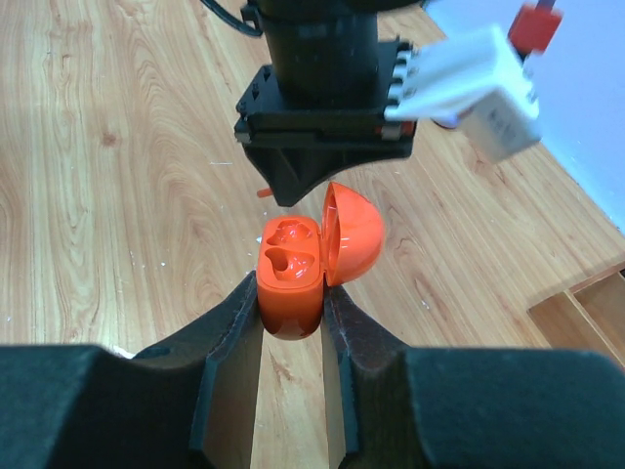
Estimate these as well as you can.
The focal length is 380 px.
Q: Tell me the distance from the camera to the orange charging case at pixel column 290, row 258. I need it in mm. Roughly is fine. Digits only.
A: 120
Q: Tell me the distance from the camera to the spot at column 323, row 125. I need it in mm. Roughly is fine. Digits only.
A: 195
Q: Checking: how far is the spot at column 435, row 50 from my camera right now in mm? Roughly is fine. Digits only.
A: 200
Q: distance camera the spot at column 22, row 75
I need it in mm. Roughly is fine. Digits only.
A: 369
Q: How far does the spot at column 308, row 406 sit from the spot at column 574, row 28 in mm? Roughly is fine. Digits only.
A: 631
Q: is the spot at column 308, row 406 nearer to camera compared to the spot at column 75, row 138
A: yes
